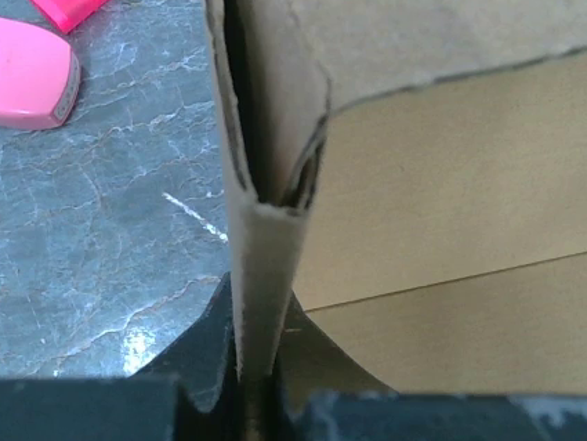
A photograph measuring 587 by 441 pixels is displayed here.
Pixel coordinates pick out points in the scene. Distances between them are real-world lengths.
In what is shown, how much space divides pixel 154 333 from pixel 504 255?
0.483ft

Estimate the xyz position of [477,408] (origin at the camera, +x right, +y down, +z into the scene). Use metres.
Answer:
(0.011, 0.012, 0.034)

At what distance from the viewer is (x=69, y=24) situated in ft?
0.763

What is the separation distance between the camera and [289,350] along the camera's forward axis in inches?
3.57

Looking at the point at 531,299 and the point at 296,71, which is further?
the point at 531,299

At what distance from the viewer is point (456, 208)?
0.185 metres

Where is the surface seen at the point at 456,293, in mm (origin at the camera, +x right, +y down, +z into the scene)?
(68, 31, 231)

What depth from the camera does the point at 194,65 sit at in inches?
9.64

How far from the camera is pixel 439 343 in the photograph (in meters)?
0.225

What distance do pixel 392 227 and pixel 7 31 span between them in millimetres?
176

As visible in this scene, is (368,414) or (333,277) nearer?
(368,414)

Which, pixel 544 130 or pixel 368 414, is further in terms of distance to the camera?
pixel 544 130

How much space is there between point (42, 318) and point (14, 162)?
0.228 feet

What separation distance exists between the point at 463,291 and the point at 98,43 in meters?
0.195

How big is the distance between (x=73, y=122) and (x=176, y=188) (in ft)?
0.181

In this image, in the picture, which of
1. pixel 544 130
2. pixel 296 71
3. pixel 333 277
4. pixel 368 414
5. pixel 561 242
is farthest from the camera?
pixel 561 242

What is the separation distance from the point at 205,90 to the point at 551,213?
0.151 metres

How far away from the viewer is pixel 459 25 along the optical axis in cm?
6.0

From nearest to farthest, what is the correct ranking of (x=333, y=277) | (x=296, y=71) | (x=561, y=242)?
1. (x=296, y=71)
2. (x=333, y=277)
3. (x=561, y=242)

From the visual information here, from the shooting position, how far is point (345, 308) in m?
0.226

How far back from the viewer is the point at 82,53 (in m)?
0.241

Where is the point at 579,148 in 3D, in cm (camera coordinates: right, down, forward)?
(8.8, -2.2, 17.1)

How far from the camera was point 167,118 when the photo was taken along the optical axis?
0.240m
